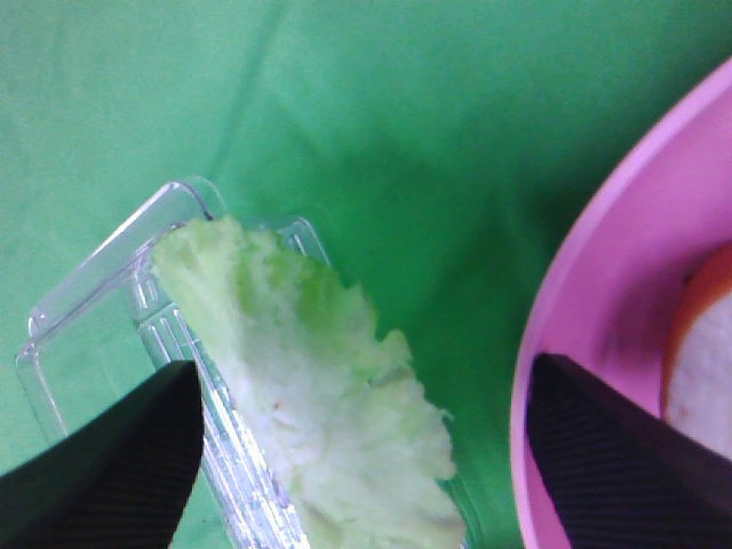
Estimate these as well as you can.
Prompt: distance camera the spot at (471,313)
No need to be exact.
Response: Looking through the camera, the spot at (471,313) is about 6 inches away.

Prompt: I need the actual distance from the spot at (540,503) to the spot at (471,313), not the on-screen one. No need to be exact.
Response: A straight line from the spot at (540,503) to the spot at (471,313) would be 2 inches long.

Prompt: What's the range from the camera to the spot at (591,343)? No need to be exact.
Response: Seen from the camera, the spot at (591,343) lies at a depth of 5 inches.

Prompt: farther from camera: the spot at (357,303) than the spot at (209,189)? Yes or no?
Response: no

Prompt: Range to the spot at (219,307)? No need to be exact.
Response: The z-distance from the camera to the spot at (219,307) is 5 inches.

Prompt: How far away does the spot at (444,440) sit from the point where this was shot? No need to be exact.
Response: Looking through the camera, the spot at (444,440) is about 5 inches away.

